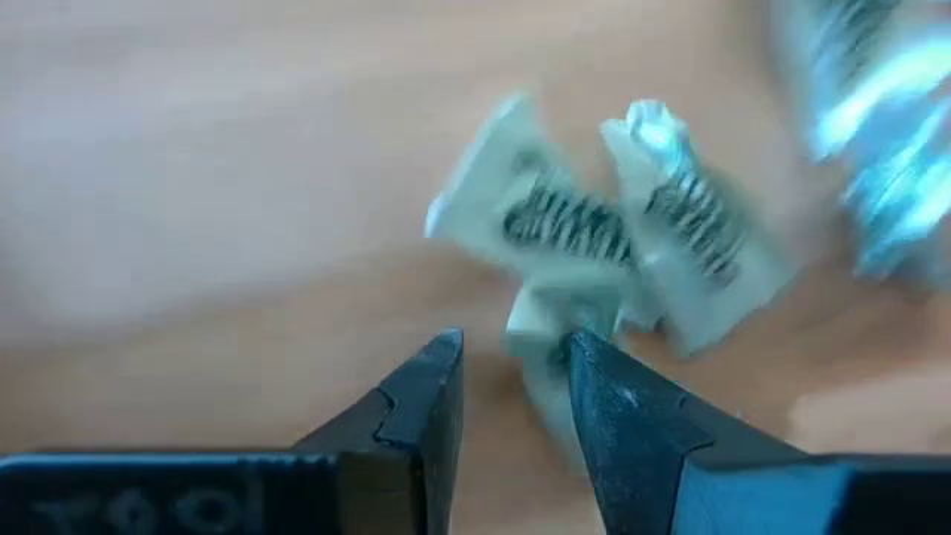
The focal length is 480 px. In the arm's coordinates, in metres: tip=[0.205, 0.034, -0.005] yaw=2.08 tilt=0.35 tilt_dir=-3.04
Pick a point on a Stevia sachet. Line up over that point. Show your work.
Stevia sachet: at (572, 318)
Going straight down, the gripper lands at: (521, 353)
Gap right in the picture: about 0.012 m
Gap up in the picture: about 0.008 m
Picture right, in the arm's axes = (cos(yaw), sin(yaw)) = (cos(2.08), sin(2.08)) = (-0.487, 0.873)
Picture up, in the arm's axes = (-sin(yaw), cos(yaw)) = (-0.873, -0.487)
Move = gap right * picture right + gap up * picture up = 0.012 * (-0.487, 0.873) + 0.008 * (-0.873, -0.487) = (-0.013, 0.007) m
New position = tip + move = (0.205, 0.034) + (-0.013, 0.007) = (0.192, 0.041) m
Distance to move = sqrt((-0.013)^2 + 0.007^2) = 0.015 m
Lined up before moving (within 0.02 m)? 0.015 < 0.02, so yes
